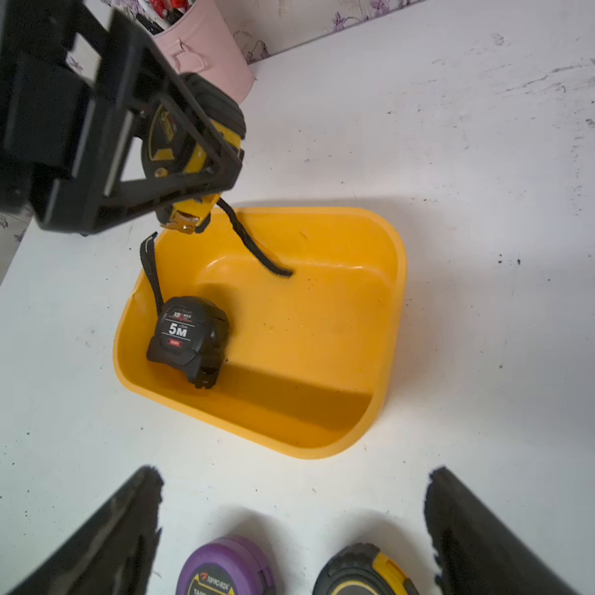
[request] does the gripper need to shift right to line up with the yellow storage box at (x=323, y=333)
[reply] Yep
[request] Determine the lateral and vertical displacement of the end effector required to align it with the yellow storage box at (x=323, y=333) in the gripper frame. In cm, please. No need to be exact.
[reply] 3 cm to the right and 7 cm down
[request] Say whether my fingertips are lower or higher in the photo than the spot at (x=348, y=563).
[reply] Higher
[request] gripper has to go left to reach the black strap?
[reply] Yep
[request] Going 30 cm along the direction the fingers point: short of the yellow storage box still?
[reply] Nope
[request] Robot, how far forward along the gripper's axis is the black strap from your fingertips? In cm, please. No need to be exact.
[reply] 24 cm
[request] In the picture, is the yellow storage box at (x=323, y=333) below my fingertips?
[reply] Nope
